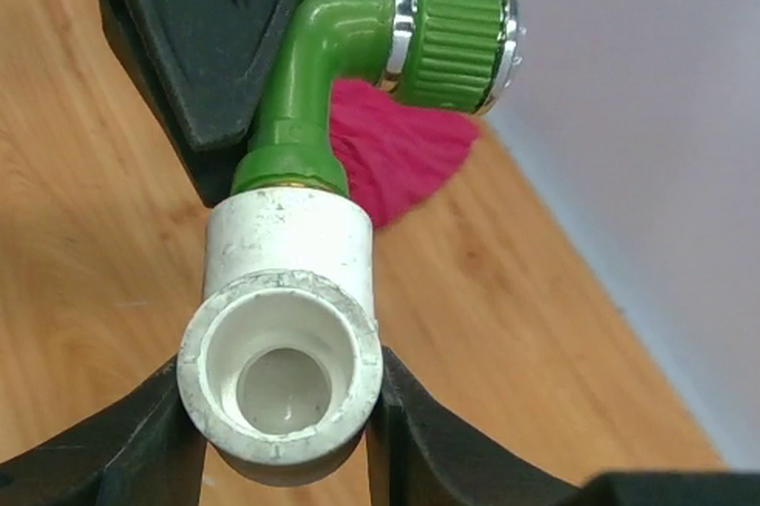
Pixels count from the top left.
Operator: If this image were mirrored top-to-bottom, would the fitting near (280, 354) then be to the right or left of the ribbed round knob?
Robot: left
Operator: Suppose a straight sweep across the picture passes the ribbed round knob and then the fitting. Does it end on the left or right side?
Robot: left
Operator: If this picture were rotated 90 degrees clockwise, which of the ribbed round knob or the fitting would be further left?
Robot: the fitting
